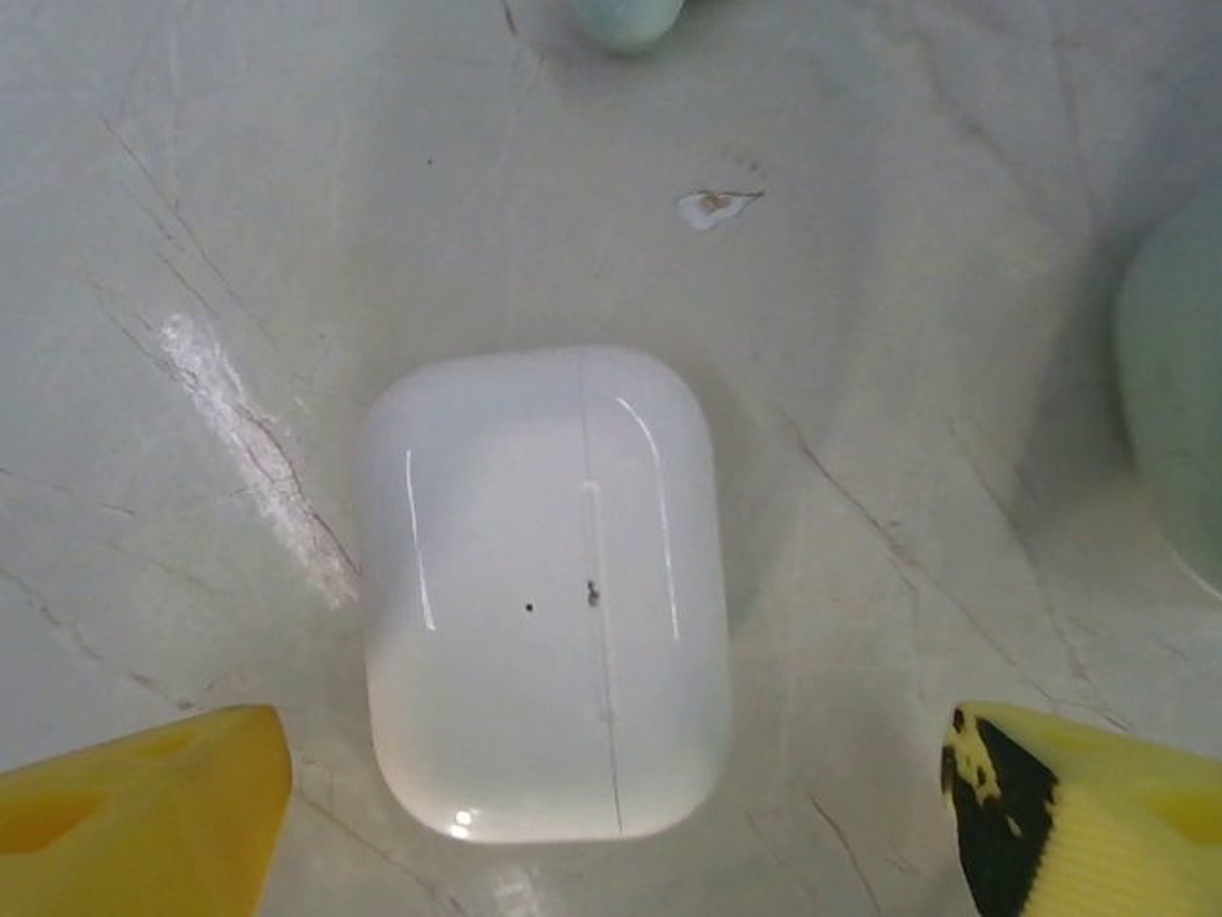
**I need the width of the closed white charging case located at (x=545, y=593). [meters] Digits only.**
0.043

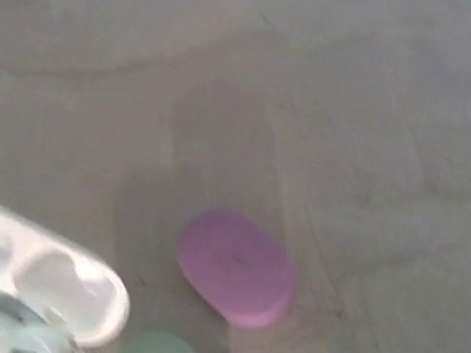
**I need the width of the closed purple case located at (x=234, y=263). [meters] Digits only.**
0.041

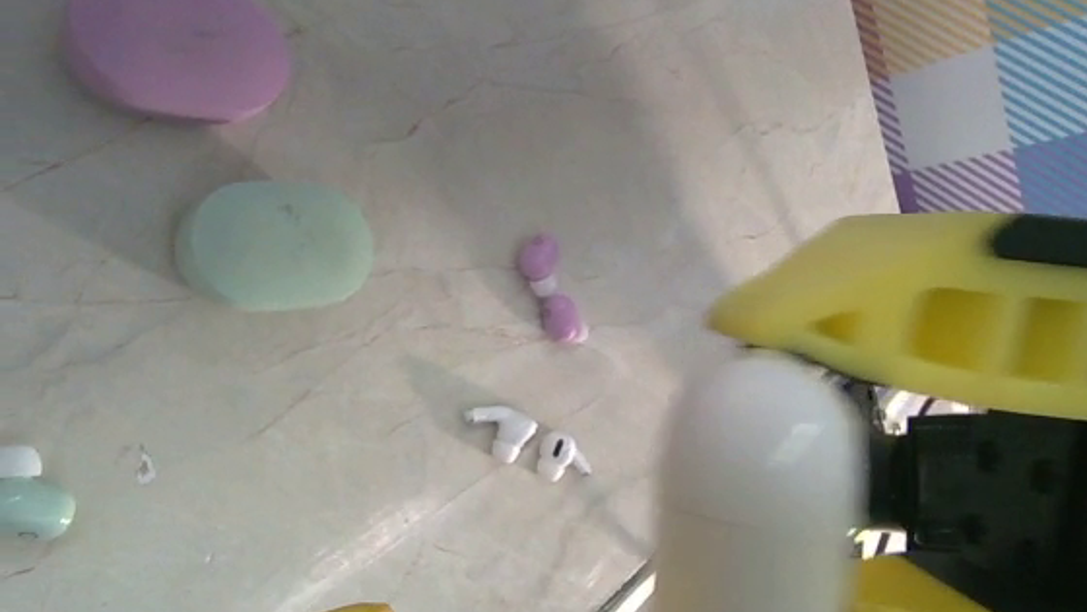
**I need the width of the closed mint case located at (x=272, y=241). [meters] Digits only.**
0.041

